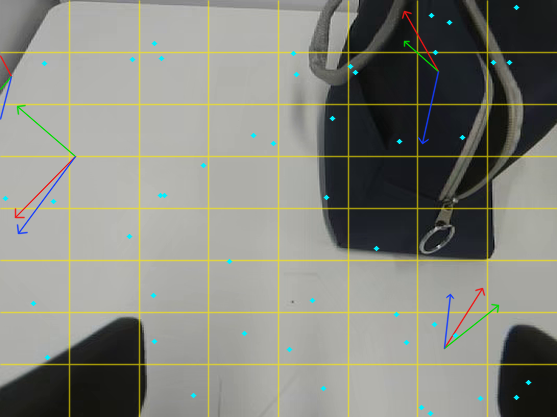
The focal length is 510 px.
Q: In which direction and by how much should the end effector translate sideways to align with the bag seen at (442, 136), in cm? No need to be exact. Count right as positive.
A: 7
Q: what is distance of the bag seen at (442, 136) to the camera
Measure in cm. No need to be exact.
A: 32
